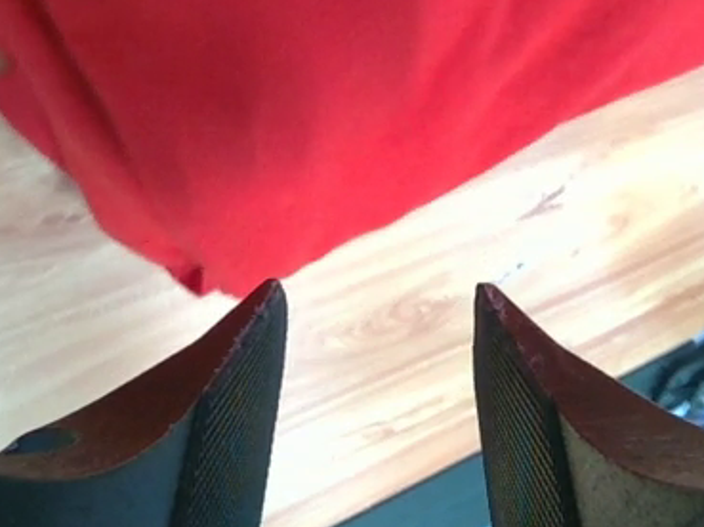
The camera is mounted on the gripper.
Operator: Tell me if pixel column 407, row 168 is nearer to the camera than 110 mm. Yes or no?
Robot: no
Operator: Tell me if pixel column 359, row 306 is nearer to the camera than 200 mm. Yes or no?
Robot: no
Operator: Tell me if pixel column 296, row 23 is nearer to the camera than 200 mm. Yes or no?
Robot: yes
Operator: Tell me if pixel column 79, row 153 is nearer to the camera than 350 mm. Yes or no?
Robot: yes
